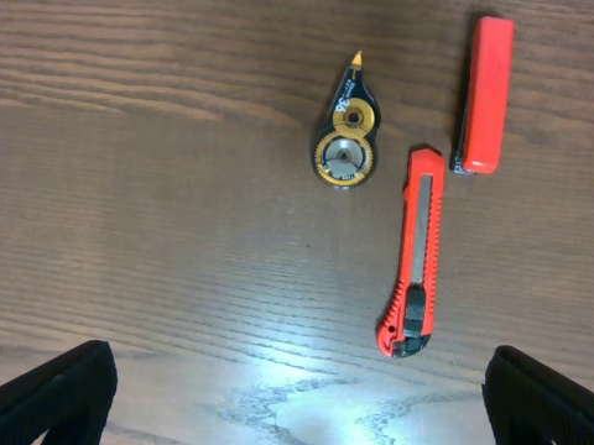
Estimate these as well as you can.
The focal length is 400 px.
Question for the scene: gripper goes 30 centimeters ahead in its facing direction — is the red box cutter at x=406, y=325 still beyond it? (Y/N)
N.
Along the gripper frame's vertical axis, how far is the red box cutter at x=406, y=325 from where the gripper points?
Move 11.7 centimeters down.
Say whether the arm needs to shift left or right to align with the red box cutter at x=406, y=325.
Right, that's it.
